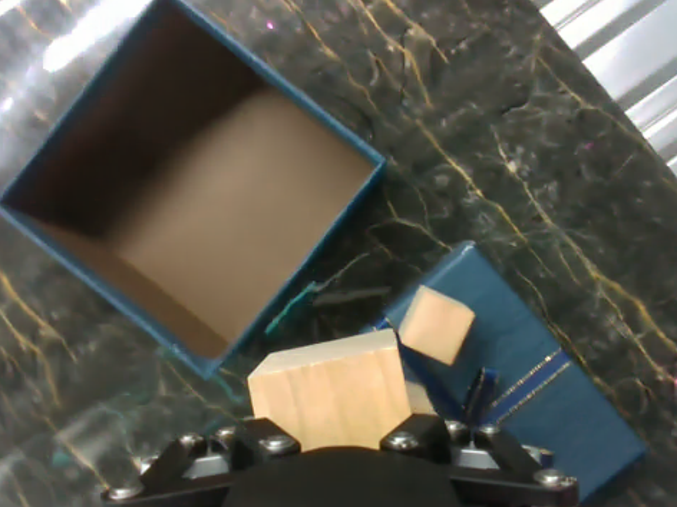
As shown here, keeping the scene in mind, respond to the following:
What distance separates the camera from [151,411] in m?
0.403

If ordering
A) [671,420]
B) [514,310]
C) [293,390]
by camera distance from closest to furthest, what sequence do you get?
[293,390], [514,310], [671,420]

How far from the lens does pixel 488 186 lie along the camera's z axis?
1.273ft

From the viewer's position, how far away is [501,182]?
0.387 m

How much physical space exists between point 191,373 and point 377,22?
0.794 ft

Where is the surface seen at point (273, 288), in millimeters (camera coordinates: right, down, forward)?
(-40, 21, 394)

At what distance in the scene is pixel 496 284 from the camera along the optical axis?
357 millimetres

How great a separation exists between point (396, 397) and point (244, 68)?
28.4 centimetres

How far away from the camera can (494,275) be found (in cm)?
35.7

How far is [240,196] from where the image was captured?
0.395 metres

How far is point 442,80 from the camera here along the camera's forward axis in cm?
38.8

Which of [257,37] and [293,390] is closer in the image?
[293,390]

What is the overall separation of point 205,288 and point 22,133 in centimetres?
14.8

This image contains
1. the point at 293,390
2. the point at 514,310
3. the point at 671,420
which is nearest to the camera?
the point at 293,390

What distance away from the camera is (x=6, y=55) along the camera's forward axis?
0.402 metres

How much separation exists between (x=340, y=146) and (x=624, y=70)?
175 millimetres

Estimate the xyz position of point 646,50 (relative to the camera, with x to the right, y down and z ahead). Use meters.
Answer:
(0.183, -0.121, 0.382)

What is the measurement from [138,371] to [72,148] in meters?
0.140

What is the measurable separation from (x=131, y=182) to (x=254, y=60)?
120 millimetres

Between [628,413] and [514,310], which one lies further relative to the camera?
[628,413]

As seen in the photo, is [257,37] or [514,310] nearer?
[514,310]

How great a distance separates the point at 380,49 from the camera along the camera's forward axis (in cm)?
38.9

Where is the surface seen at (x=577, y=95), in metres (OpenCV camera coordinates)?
(0.142, -0.095, 0.384)
